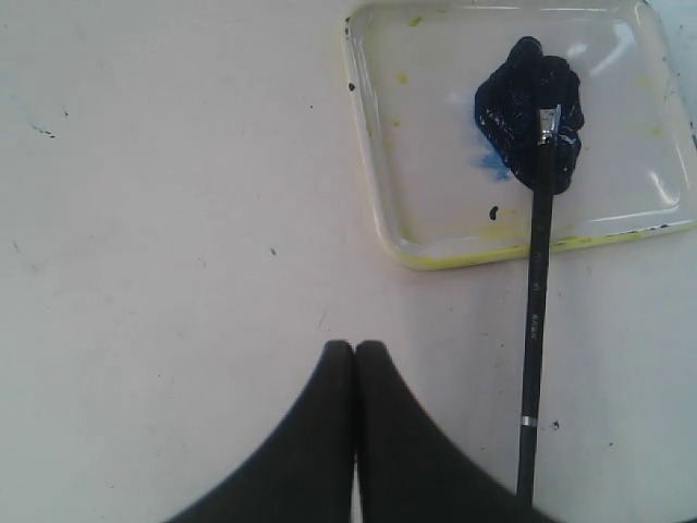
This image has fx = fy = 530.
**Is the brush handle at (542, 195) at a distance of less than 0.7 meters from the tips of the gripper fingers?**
yes

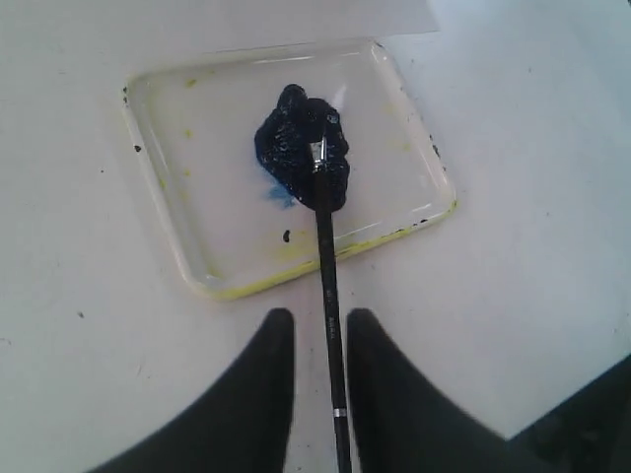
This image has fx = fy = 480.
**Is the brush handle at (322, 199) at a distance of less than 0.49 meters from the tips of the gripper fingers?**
yes

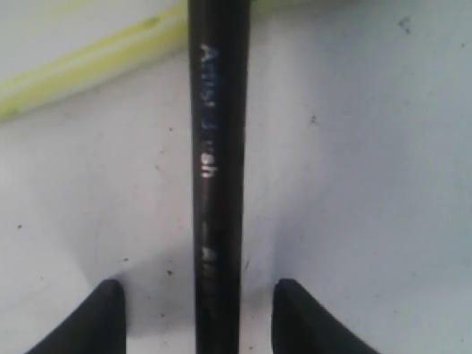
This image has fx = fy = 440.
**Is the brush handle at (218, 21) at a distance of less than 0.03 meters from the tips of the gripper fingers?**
no

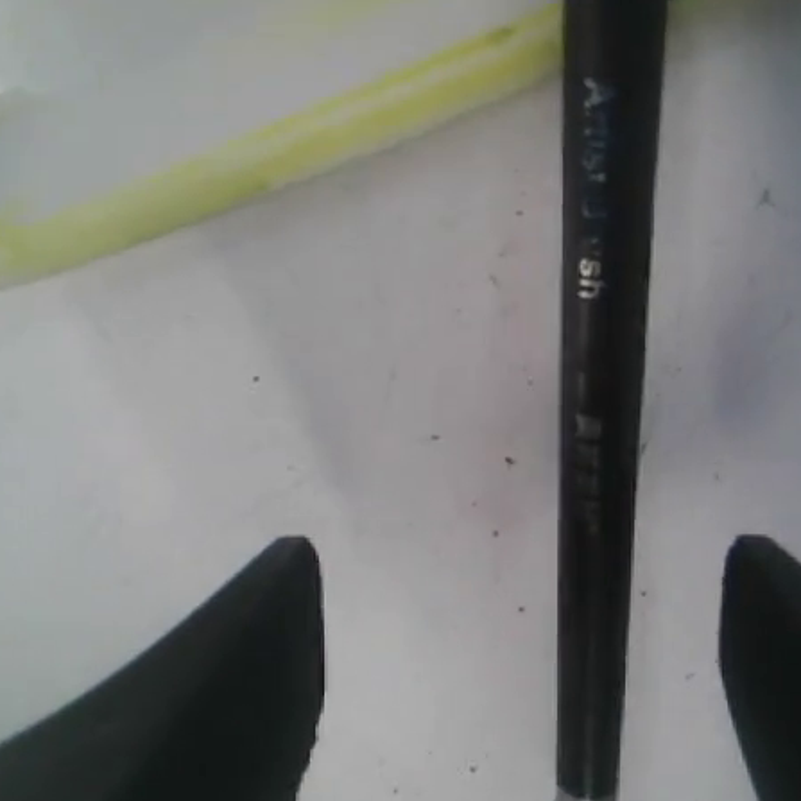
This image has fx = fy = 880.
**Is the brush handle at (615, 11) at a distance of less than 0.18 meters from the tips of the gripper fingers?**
yes

